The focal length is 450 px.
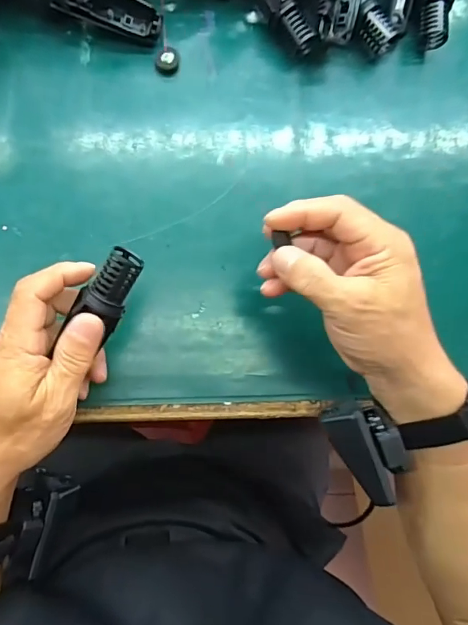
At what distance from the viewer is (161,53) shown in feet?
1.256

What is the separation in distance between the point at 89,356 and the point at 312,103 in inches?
11.63

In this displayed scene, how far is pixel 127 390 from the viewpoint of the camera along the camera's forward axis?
34.7 cm

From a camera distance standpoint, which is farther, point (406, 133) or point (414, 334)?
point (406, 133)

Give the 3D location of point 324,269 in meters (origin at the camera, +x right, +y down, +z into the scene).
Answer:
(0.055, -0.026, 0.287)

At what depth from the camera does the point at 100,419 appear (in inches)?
13.63

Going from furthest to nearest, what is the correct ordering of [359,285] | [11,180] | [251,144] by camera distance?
[251,144]
[11,180]
[359,285]

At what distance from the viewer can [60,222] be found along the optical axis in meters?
0.357

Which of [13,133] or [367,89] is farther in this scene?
[367,89]

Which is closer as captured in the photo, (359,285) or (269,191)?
(359,285)

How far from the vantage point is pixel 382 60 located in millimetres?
432

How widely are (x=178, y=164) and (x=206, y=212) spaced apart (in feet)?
0.152

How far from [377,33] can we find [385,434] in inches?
12.82

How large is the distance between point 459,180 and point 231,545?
370 millimetres

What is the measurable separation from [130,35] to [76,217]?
0.164 meters

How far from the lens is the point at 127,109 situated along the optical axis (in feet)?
1.248

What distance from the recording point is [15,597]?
0.990 ft

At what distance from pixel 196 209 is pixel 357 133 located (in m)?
0.157

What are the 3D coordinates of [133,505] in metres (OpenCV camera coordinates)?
(-0.100, 0.189, 0.433)

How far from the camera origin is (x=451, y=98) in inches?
16.78

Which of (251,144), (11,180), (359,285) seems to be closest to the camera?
(359,285)

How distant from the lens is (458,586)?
327 millimetres

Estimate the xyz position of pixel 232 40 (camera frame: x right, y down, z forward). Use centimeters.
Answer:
(-0.3, -26.4, 45.1)
